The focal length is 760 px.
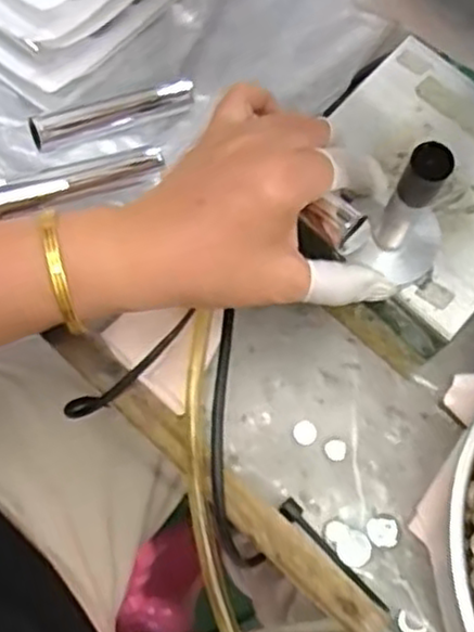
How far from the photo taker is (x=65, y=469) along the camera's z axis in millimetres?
489

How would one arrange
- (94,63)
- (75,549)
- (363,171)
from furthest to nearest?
(75,549) → (94,63) → (363,171)

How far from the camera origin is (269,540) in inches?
14.64

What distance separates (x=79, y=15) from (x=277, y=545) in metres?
0.271

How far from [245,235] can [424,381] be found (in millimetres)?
150

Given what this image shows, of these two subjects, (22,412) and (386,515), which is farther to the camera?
(22,412)

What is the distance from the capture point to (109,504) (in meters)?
0.497

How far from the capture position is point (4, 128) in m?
0.400

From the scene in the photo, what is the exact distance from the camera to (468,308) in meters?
0.373

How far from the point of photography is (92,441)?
1.656 ft

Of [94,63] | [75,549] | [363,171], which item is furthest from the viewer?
[75,549]

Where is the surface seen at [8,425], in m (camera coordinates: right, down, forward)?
(-0.143, 0.068, 0.486)

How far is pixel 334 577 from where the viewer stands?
36.9 centimetres

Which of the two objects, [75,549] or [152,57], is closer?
[152,57]

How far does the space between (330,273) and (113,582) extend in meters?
0.260

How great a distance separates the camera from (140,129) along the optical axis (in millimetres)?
422

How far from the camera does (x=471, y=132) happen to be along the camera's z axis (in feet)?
1.287

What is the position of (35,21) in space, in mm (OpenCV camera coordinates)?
(-96, -140, 350)

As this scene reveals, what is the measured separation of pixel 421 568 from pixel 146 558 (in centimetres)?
30.7

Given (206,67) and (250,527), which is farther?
(206,67)

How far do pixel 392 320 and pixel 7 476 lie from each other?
24.9 cm

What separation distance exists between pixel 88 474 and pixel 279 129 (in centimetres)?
26.8

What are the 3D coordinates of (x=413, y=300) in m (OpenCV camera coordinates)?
(0.086, -0.008, 0.370)
